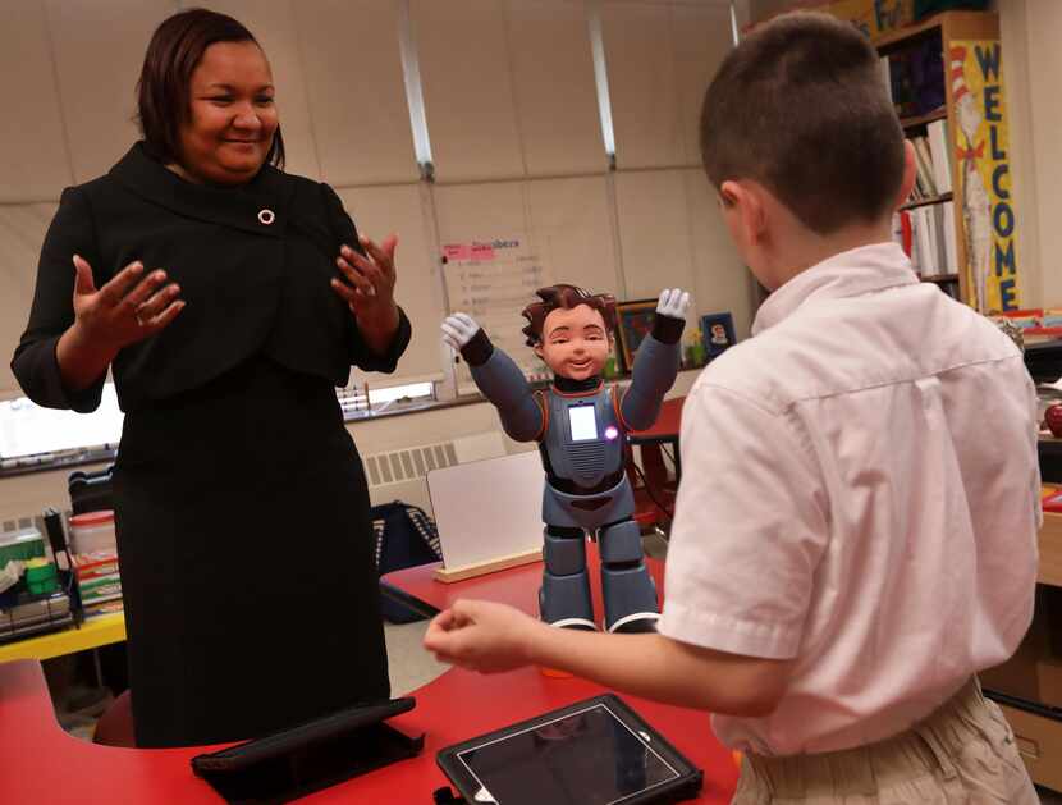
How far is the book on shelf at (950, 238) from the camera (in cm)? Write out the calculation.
Opposite edges: (948, 201), (951, 274)
Actual size ≈ 34.3 cm
Size in pixels = √((951 − 948)² + (274 − 201)²) = 73 px
Focal length ≈ 890 px
Depth = focal length × actual size / size in pixels = 890 × 34.3 / 73 = 418.2 cm
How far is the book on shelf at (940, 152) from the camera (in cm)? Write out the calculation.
Opposite edges: (935, 121), (943, 194)
Actual size ≈ 33.8 cm
Size in pixels = √((943 − 935)² + (194 − 121)²) = 73 px
Depth = focal length × actual size / size in pixels = 890 × 33.8 / 73 = 412.1 cm
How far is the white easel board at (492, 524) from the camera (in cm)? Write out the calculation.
Opposite edges: (485, 459), (485, 574)
Actual size ≈ 22.4 cm
Size in pixels = 574 − 459 = 115 px
Depth = focal length × actual size / size in pixels = 890 × 22.4 / 115 = 173.4 cm
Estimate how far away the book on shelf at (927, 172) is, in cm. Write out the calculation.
Opposite edges: (915, 137), (930, 199)
Actual size ≈ 30.0 cm
Size in pixels = √((930 − 915)² + (199 − 137)²) = 64 px
Depth = focal length × actual size / size in pixels = 890 × 30.0 / 64 = 417.2 cm
